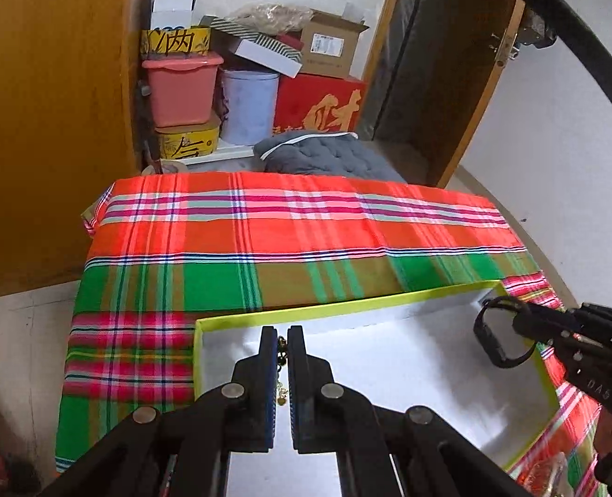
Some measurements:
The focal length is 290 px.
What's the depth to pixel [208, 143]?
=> 79.0 centimeters
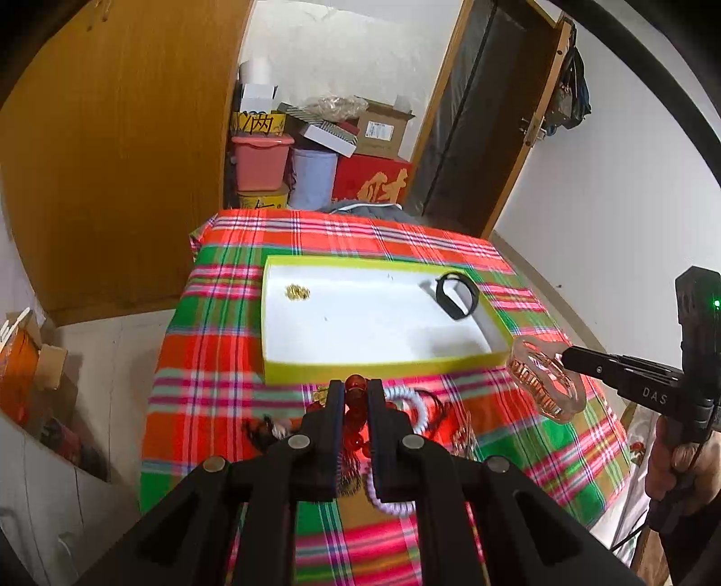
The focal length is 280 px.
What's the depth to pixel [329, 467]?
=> 7.2 centimeters
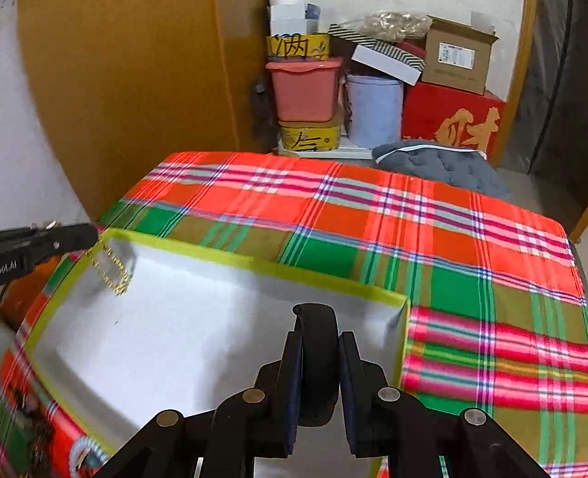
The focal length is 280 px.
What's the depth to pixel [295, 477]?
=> 11.4 centimeters
